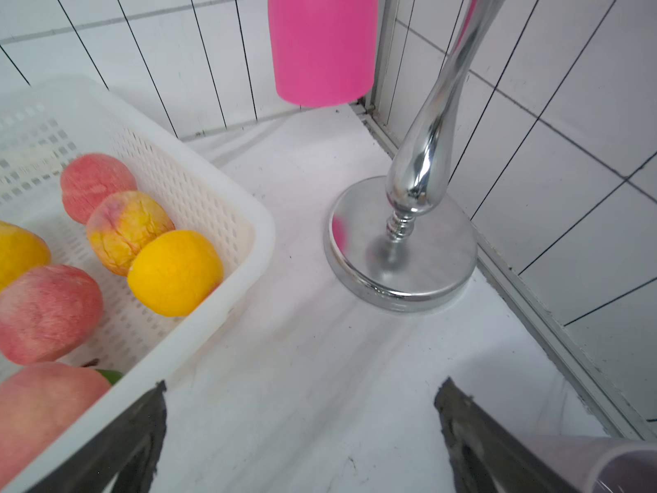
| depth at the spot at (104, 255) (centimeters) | 22.1 |
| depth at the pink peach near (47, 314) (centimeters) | 18.4 |
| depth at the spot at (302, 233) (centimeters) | 29.3 |
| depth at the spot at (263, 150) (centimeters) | 37.7 |
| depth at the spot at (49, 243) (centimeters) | 27.3 |
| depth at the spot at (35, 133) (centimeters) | 26.5 |
